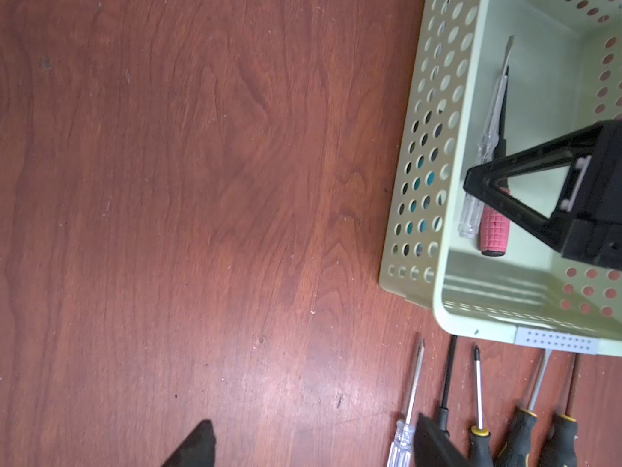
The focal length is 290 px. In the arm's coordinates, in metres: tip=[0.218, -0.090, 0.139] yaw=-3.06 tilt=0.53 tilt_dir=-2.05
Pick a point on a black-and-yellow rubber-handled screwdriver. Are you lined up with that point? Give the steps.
Black-and-yellow rubber-handled screwdriver: at (513, 457)
Spot straight below the gripper: (269, 327)
Offset right in the picture ≈ 0.227 m
Offset up in the picture ≈ -0.130 m
Picture right, in the arm's axes = (cos(yaw), sin(yaw)) = (cos(-3.06), sin(-3.06)) = (-0.997, -0.082)
Picture up, in the arm's axes = (-sin(yaw), cos(yaw)) = (0.082, -0.997)
Move = offset right × picture right + offset up × picture up = 0.227 × (-0.997, -0.082) + (-0.130) × (0.082, -0.997) = (-0.237, 0.111) m
Target = tip + move = (0.218, -0.090) + (-0.237, 0.111) = (-0.019, 0.021) m
Distance to move = √((-0.237)² + 0.111²) = 0.262 m
Lined up (within 0.02 m)? 0.262 ≥ 0.02, so no
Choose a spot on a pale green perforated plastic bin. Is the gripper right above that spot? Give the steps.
Pale green perforated plastic bin: at (578, 81)
Spot straight below the gripper: (269, 327)
Offset right in the picture ≈ 0.309 m
Offset up in the picture ≈ 0.213 m
Picture right, in the arm's axes = (cos(yaw), sin(yaw)) = (cos(-3.06), sin(-3.06)) = (-0.997, -0.082)
Picture up, in the arm's axes = (-sin(yaw), cos(yaw)) = (0.082, -0.997)
Move = offset right × picture right + offset up × picture up = 0.309 × (-0.997, -0.082) + 0.213 × (0.082, -0.997) = (-0.291, -0.238) m
Target = tip + move = (0.218, -0.090) + (-0.291, -0.238) = (-0.073, -0.328) m
Distance to move = √((-0.291)² + (-0.238)²) = 0.376 m
Lined up (within 0.02 m)? 0.376 ≥ 0.02, so no
